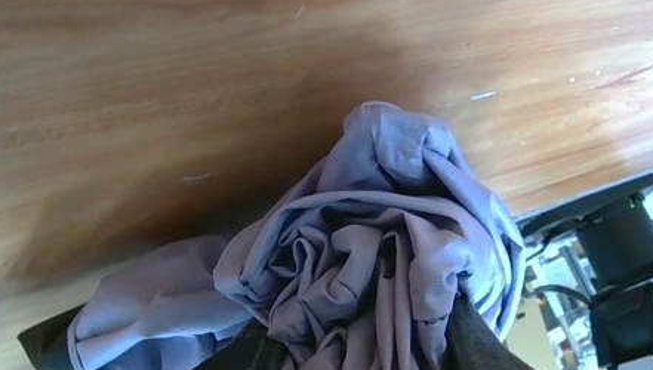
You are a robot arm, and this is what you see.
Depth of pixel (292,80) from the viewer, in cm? 12.1 cm
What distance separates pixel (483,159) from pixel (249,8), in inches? 6.3 in
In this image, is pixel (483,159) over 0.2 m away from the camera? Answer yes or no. yes
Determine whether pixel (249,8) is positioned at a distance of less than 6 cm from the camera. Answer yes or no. no
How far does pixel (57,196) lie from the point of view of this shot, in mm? 127 mm
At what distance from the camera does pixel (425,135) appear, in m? 0.126 m
